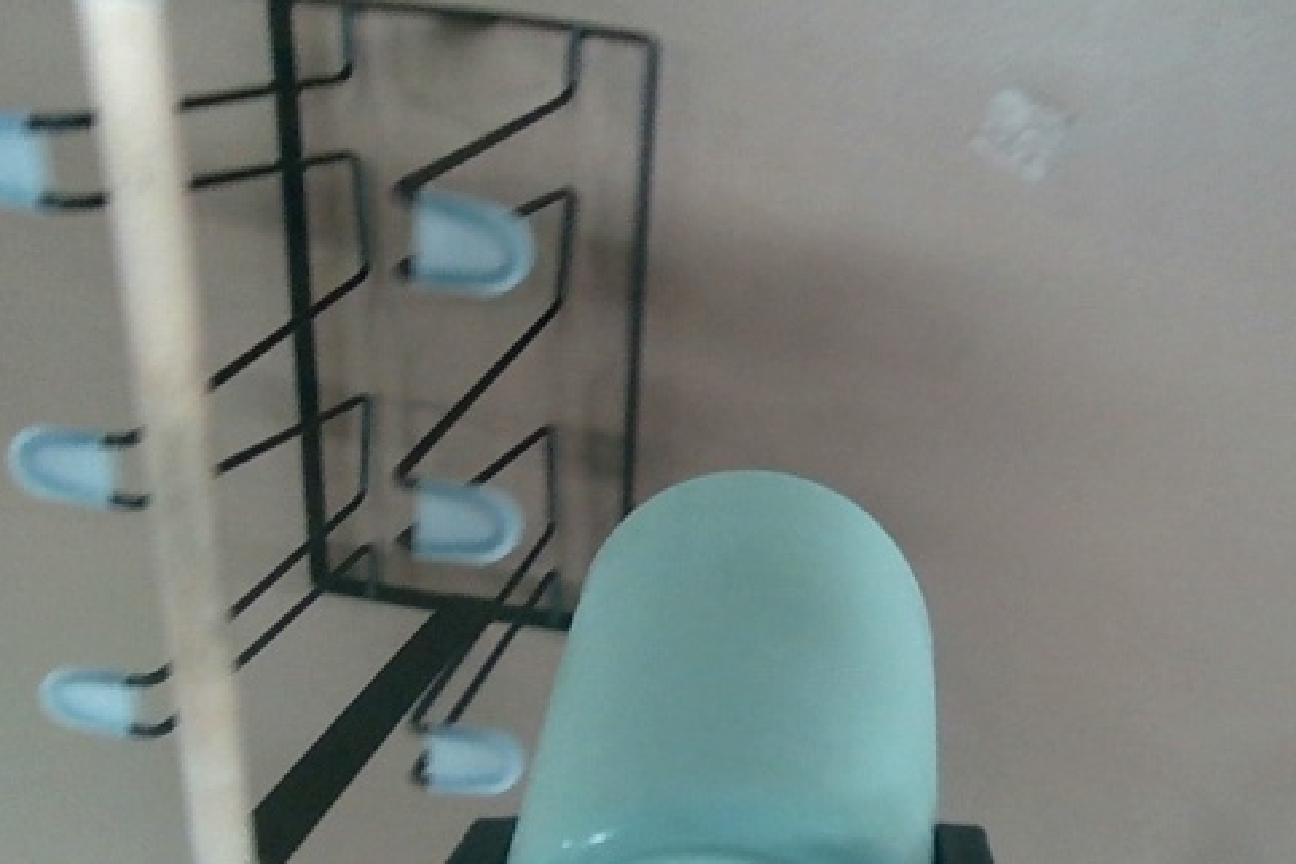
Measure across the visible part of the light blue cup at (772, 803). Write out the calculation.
Actual size ≈ 5.4 cm
Edges: (526, 799), (934, 806)
Size in the image = √((934 - 526)² + (806 - 799)²) = 408 px
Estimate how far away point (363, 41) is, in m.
0.352
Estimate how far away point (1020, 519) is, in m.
0.396
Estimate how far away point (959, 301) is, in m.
0.367
